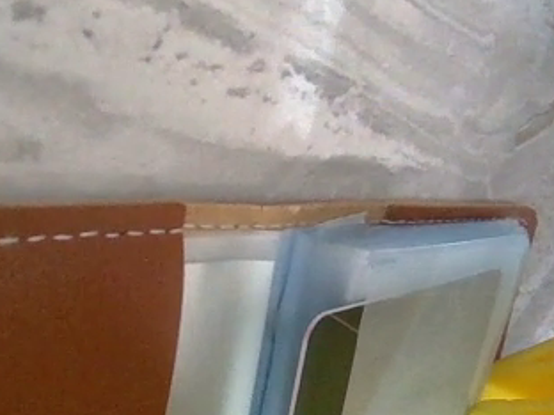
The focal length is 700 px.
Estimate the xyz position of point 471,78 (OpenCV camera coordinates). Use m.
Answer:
(0.033, -0.022, 0.124)

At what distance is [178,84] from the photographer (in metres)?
0.077

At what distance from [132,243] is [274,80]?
0.029 m

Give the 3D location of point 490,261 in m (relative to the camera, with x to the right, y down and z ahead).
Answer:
(0.036, 0.009, 0.120)

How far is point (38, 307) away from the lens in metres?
0.065

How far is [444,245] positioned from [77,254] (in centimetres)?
5.7

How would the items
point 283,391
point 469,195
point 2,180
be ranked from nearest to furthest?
point 2,180
point 283,391
point 469,195

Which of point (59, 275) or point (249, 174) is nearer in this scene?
point (59, 275)

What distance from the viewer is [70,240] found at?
6.7 cm

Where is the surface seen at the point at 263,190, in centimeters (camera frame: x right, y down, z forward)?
(-0.2, -0.2, 9.2)

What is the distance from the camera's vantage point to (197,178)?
0.083m

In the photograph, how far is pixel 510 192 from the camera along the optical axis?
0.149 meters

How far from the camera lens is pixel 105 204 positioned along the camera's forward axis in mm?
71

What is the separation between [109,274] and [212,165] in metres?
0.020

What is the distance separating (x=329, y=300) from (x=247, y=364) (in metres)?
0.014

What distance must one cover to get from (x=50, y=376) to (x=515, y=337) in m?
0.138

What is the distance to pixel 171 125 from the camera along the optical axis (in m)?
0.078

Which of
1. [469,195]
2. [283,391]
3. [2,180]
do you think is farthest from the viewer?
[469,195]

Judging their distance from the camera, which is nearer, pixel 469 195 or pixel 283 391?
pixel 283 391

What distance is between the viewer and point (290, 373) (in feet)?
0.289

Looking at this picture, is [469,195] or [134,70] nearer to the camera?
[134,70]

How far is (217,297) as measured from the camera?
3.33 inches

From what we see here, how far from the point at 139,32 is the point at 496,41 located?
0.077 metres
